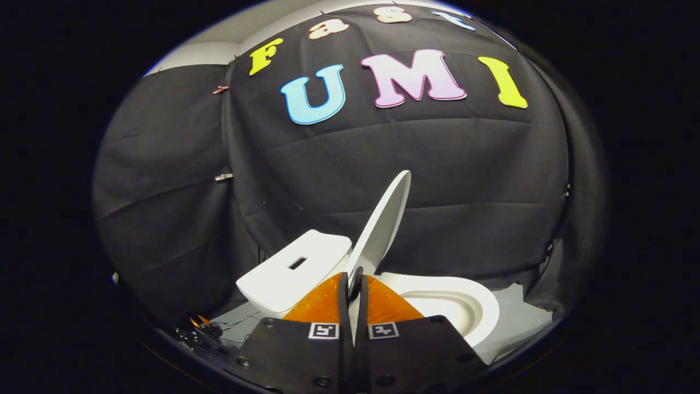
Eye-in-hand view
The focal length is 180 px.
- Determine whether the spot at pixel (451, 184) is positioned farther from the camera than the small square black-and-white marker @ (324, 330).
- yes
